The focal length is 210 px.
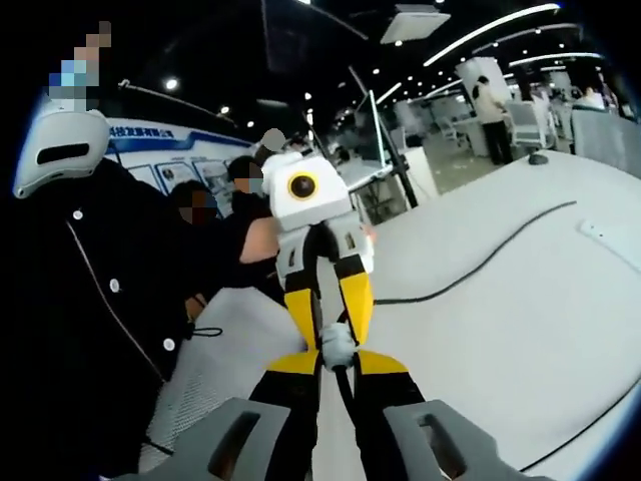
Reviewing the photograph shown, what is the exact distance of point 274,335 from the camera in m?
0.341

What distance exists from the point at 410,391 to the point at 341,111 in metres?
5.062

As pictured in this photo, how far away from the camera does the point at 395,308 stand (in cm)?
32.7

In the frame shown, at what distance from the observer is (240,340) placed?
0.291 meters

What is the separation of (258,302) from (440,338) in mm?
307

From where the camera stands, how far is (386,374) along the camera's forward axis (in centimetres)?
7.9

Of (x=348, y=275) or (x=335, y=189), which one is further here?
(x=335, y=189)

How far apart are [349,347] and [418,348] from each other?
186 millimetres

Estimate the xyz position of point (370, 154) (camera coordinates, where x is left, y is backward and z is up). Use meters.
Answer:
(-0.141, -0.672, 0.325)

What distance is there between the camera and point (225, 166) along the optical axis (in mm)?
2836

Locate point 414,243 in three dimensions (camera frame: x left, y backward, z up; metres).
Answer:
(-0.197, -0.466, 0.014)

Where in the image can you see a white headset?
(60, 150)

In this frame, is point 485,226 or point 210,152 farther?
point 210,152

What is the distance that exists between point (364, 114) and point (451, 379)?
75.5 centimetres

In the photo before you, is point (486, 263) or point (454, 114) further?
point (454, 114)

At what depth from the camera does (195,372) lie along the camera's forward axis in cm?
20.5

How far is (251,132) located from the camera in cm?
370.8

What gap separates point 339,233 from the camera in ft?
0.611
